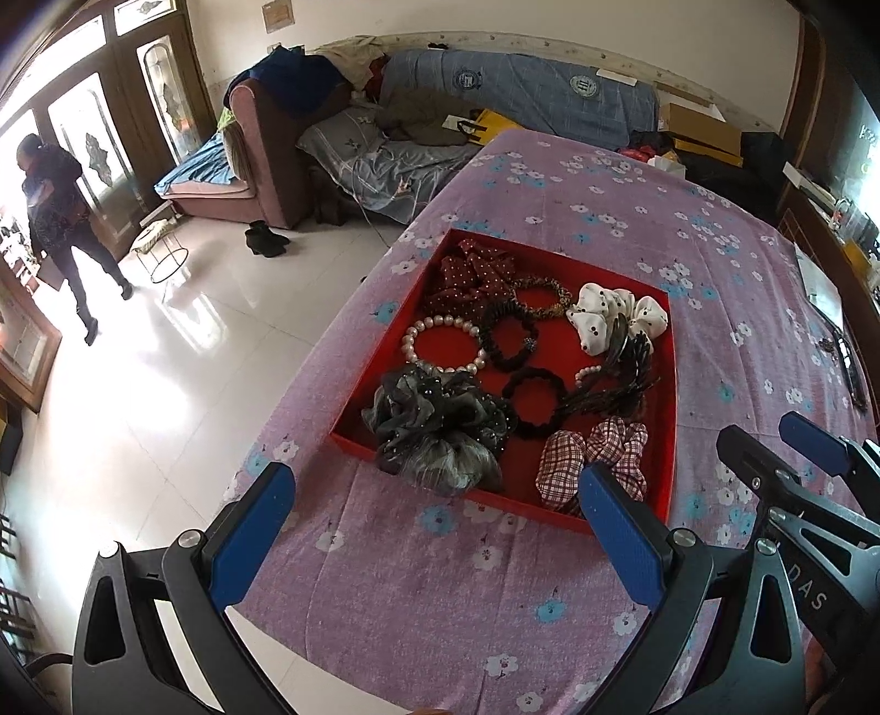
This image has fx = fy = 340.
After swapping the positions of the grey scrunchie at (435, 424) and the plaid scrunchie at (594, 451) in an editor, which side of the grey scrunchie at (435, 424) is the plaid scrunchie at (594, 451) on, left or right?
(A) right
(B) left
B
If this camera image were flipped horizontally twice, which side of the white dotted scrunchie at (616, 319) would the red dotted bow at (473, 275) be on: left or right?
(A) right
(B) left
B
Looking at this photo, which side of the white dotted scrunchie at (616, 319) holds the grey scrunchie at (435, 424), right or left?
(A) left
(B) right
A
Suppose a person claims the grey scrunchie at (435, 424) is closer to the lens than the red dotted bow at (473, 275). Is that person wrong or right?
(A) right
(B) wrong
A
